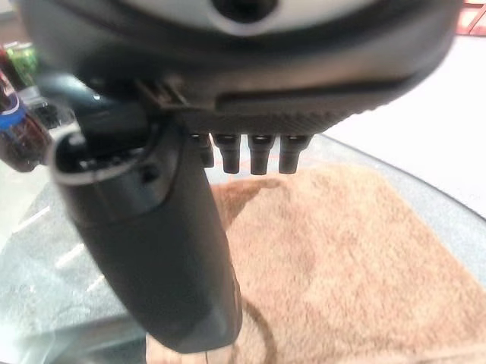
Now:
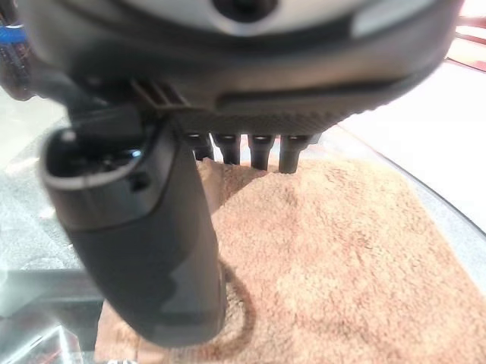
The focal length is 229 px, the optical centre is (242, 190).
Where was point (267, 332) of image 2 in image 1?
[286, 336]
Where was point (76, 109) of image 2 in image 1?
on the gripper
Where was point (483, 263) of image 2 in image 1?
[463, 235]
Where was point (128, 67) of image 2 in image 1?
on the gripper
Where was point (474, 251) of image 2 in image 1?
[454, 225]
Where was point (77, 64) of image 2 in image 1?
on the gripper
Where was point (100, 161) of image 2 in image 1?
on the gripper
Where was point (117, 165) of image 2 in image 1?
on the gripper
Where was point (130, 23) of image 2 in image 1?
on the gripper
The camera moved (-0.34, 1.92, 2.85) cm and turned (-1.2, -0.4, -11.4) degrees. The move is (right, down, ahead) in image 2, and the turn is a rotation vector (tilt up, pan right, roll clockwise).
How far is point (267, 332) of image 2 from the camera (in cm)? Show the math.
Match in image 1: (286, 336)
Lens distortion: small
With the camera's turn undone = (286, 336) rotated by (1.2, 0.4, 11.4) degrees = (258, 335)
Shift in x = 258 - 267 = -9 px, too small to triangulate
Depth: about 13.0 cm
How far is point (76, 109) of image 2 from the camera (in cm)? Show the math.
Match in image 1: it moves with the camera, so can't triangulate
Depth: about 5.3 cm
